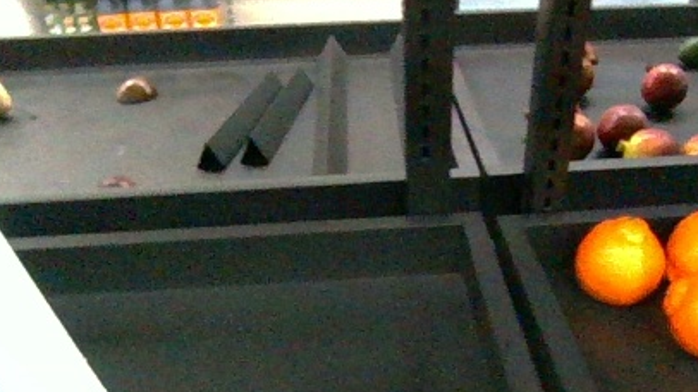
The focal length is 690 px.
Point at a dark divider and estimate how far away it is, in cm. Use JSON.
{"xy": [559, 384], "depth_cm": 60.3}
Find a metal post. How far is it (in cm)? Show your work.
Location: (432, 40)
Endpoints: (402, 41), (452, 42)
Apparent size = √((452 - 402)² + (42 - 41)²) = 50 px
Physical size ≈ 5.2 cm
Distance from the camera = focal length × physical size / apparent size = 690 × 5.2 / 50 = 71.8 cm
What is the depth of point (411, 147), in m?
0.790
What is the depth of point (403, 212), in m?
0.850
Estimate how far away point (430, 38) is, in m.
0.715
